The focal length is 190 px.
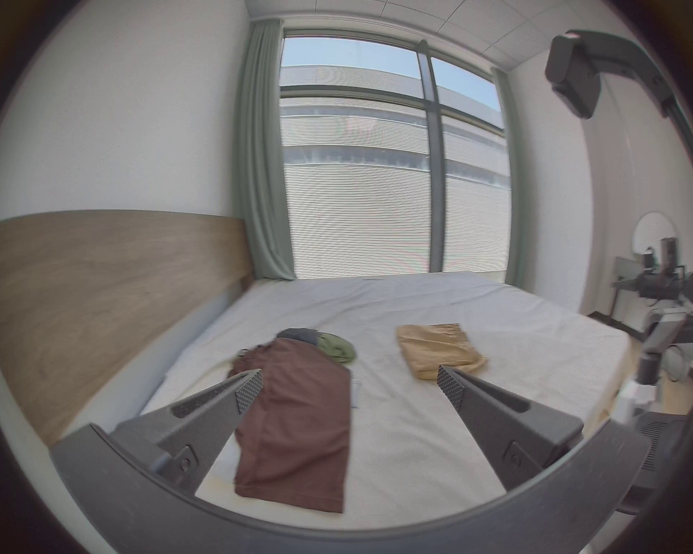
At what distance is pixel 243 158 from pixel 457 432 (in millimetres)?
1710

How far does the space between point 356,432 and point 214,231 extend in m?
1.048

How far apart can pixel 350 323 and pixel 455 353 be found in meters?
0.407

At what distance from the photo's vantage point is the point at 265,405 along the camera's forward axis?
310 mm

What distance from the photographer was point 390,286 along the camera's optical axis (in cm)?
123.9

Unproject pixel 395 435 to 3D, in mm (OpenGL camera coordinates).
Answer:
(96, -311, -293)

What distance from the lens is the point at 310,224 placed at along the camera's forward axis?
1451mm

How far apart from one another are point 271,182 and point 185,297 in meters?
0.974

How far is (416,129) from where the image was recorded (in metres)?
1.448

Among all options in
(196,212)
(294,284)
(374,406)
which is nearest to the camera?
(374,406)

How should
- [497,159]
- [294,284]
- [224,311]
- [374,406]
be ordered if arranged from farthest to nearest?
[497,159] > [294,284] > [224,311] > [374,406]

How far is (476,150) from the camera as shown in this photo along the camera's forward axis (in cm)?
150.0

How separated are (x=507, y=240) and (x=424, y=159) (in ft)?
4.303

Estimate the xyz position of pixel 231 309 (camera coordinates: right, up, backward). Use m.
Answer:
(-0.574, -0.165, -0.844)

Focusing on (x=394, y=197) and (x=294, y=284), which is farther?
(x=394, y=197)

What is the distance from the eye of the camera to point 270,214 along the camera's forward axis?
1251 mm

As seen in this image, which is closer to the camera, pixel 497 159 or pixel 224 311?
pixel 224 311

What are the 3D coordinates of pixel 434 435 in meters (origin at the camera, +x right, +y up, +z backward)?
(0.173, -0.314, -0.280)

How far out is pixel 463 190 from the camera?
61.32 inches

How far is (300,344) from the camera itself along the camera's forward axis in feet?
1.734

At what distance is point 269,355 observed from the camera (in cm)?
44.6

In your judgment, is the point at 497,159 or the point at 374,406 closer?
the point at 374,406

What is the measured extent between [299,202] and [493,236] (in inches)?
78.01
